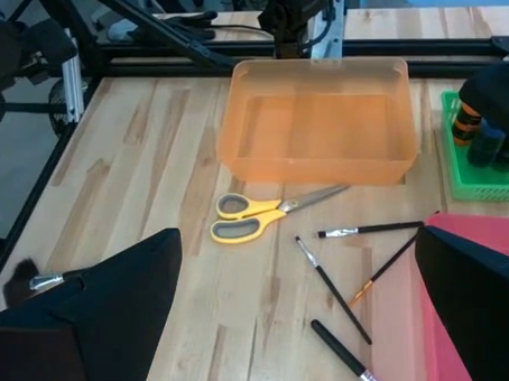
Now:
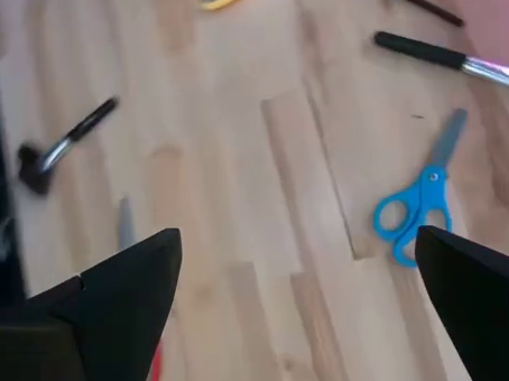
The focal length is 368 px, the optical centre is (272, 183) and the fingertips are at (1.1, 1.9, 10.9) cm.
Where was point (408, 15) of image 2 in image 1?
[340, 317]
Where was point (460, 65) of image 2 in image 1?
[360, 374]
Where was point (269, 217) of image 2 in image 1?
out of view
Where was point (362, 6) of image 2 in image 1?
[313, 294]
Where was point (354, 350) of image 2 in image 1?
out of view
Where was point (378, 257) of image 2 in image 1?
out of view
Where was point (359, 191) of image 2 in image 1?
out of view
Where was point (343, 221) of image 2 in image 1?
out of view
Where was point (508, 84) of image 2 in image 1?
out of view
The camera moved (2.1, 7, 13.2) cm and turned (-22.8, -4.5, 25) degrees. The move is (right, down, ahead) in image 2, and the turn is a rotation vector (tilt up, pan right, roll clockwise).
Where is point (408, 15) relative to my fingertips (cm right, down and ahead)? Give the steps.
Match in image 1: (340, 317)
Lens distortion: small
With the camera's turn undone = (340, 317) rotated by (22.8, 4.5, -25) degrees = (384, 125)
Shift in y = 125 − 15 = 110 px
Pixels from centre = 125 − 183 = -58 px
Depth = (focal length × move down − pixels from centre × move ahead) / shift = (368 × 7 − (-58) × 13.2) / 110 = (2576 − (-765.6)) / 110 = 3341.6 / 110 = 30.4 cm
Right of the camera ≈ 11.4 cm
Down from the camera ≈ -14.2 cm
From the fingertips = (right, down, depth) − fingertips = (11.4, -14.2, 30.4) − (1.1, 1.9, 10.9) = (10.3, -16.1, 19.5) cm
Between the fingers? no
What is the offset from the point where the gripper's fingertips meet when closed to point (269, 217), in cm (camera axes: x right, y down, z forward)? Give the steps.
Match in image 1: out of view, so can't triangulate
Estimated depth ≈ 32.4 cm
Right of the camera = (x − centre x) × depth / focal length = (269 − 272) × 32.4 / 368 = -0.3 cm
Down from the camera = (y − centre y) × depth / focal length = (217 − 183) × 32.4 / 368 = 3.0 cm
From the fingertips = (right, down, depth) − fingertips = (-0.3, 3.0, 32.4) − (1.1, 1.9, 10.9) = (-1.4, 1.1, 21.5) cm
Between the fingers? no
